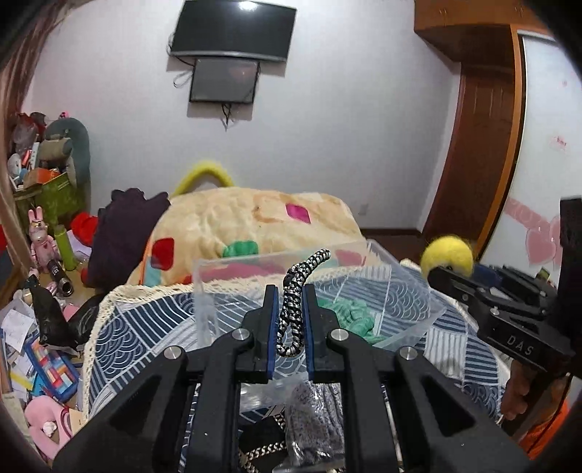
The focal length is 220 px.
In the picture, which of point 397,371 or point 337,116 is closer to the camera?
point 397,371

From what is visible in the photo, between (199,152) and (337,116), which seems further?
(337,116)

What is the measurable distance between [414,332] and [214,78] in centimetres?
141.9

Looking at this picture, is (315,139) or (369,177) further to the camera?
(369,177)

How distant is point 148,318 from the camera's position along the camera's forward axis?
0.761 feet

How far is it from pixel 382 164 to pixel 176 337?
1.894 metres

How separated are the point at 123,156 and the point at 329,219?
4.476 ft

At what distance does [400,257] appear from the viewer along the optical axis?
1824 millimetres

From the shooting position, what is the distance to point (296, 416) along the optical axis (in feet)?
0.391

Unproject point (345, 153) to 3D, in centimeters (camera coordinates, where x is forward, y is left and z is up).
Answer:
(158.2, -40.5, 61.9)

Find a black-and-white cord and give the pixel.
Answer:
(295, 305)

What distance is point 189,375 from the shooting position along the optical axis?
0.062 meters

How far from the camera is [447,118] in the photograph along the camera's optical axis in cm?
165.5

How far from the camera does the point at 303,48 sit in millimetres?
1093

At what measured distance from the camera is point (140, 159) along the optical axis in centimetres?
116.5

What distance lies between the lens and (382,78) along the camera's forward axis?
132.1 centimetres

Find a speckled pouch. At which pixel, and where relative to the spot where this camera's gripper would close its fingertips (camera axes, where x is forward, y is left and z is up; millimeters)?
(312, 418), offset (-15, -15, -92)

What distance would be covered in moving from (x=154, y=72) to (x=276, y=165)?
42.32 inches

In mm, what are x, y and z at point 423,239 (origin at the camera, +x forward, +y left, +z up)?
(2161, -1455, -44)
